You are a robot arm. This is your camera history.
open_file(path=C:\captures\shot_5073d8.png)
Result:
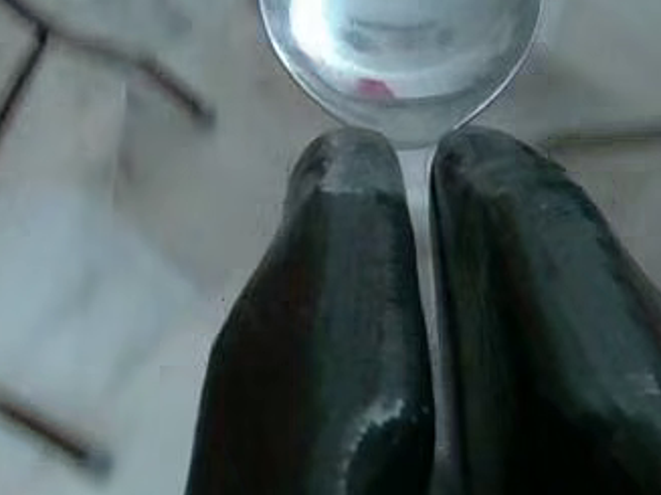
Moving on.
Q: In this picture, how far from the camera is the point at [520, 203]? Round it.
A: The depth is 3 inches.
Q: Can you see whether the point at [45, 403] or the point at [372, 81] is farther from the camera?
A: That's the point at [45, 403].
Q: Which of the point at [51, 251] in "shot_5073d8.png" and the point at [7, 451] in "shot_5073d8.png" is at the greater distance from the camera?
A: The point at [51, 251] in "shot_5073d8.png" is further.
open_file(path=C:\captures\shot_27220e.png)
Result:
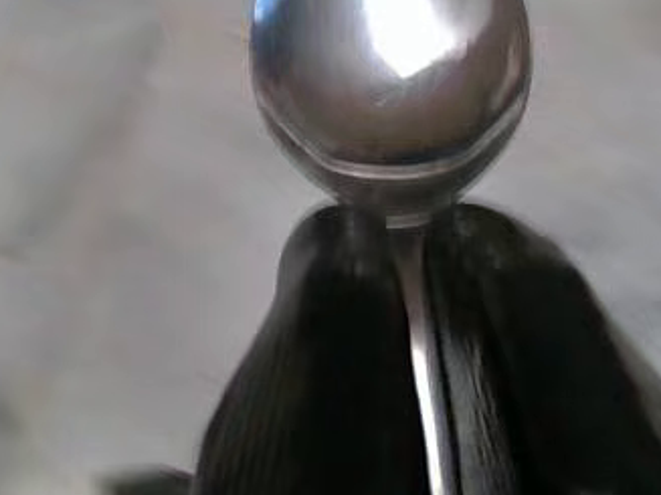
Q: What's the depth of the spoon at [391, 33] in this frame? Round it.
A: That's 4 inches.
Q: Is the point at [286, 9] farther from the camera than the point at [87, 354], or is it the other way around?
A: The point at [87, 354], I'd say.
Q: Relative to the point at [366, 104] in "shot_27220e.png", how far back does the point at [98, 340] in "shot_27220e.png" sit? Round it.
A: By about 22 inches.
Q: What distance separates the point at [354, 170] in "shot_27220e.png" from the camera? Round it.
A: Roughly 4 inches.
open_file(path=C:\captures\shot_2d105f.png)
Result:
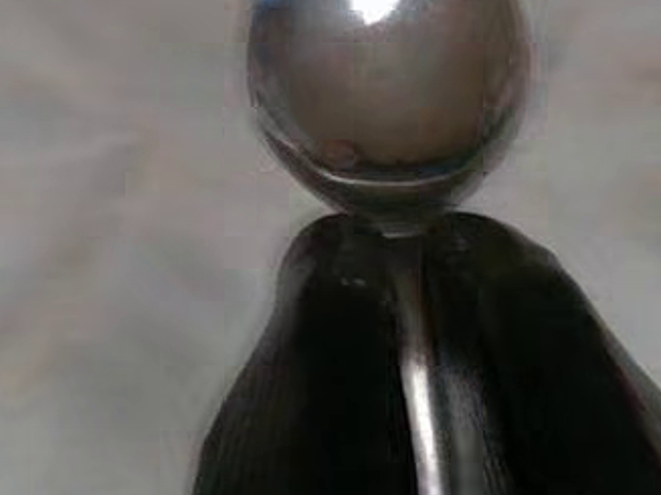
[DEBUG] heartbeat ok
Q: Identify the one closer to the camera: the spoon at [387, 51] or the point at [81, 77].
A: Pretty sure it's the spoon at [387, 51].
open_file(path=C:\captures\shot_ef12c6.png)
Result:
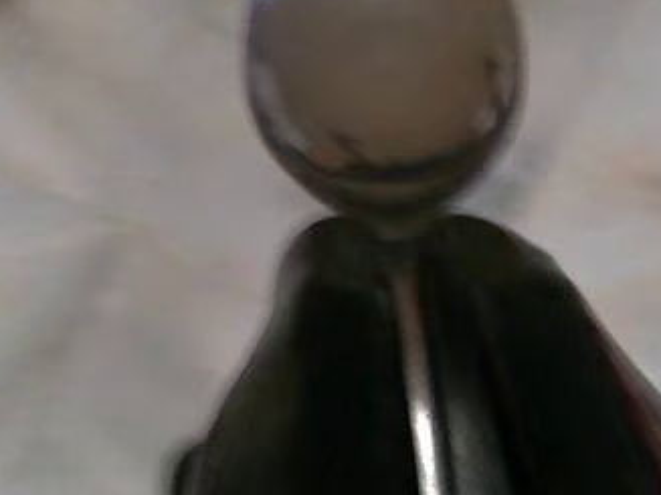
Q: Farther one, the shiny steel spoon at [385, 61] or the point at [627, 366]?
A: I think the shiny steel spoon at [385, 61].
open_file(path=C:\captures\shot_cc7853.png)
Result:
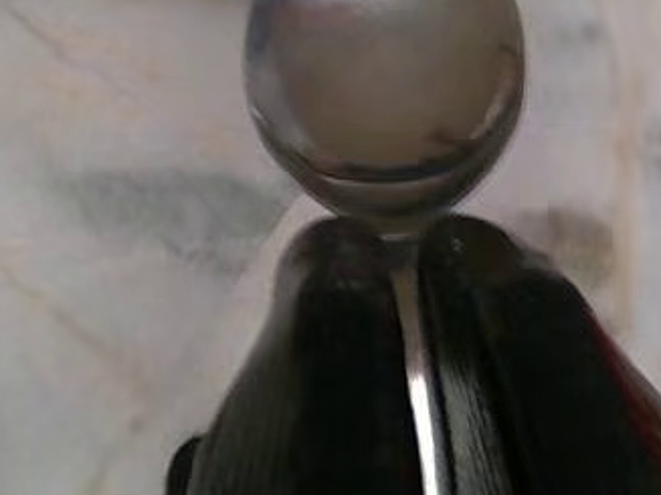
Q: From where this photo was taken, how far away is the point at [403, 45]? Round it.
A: 4 inches, roughly.
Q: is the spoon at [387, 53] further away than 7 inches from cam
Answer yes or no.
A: no
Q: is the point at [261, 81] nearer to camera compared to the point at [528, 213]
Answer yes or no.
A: yes
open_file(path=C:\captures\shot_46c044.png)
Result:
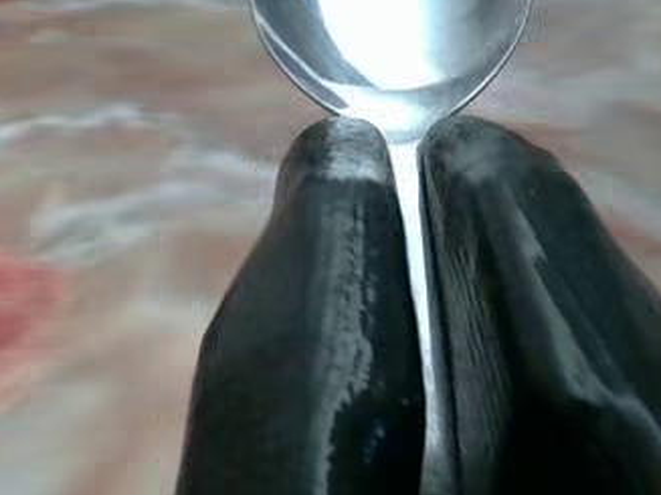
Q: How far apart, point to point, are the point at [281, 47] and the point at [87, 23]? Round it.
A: Close to 13 inches.
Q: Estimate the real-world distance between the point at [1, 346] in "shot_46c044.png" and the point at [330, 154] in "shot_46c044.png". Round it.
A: 6 inches or so.
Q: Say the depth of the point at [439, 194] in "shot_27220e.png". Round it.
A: 4 inches or so.
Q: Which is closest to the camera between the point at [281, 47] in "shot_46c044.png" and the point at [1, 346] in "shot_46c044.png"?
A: Closer: the point at [281, 47] in "shot_46c044.png"
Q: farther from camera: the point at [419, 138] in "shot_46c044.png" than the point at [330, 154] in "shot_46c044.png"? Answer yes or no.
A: yes
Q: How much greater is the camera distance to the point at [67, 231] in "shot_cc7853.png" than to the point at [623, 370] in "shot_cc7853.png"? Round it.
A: By about 24 inches.
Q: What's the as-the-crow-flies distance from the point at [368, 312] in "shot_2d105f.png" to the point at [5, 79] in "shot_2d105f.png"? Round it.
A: Just about 30 inches.
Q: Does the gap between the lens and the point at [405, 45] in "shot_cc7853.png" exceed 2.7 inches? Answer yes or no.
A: yes
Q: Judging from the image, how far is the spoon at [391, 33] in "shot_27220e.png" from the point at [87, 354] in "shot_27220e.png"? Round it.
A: Roughly 24 inches in a straight line.
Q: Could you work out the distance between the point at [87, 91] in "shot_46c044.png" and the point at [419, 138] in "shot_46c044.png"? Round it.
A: About 10 inches apart.
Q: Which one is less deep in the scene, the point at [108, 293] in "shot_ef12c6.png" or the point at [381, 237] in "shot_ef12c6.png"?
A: The point at [381, 237] in "shot_ef12c6.png" is nearer the lens.
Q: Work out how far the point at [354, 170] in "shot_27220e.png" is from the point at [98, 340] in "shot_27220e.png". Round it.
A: ~24 inches
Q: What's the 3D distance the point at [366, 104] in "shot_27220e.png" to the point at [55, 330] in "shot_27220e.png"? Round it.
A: Somewhere around 25 inches.
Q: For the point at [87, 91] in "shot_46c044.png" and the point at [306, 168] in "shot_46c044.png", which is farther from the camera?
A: The point at [87, 91] in "shot_46c044.png", it's more distant.
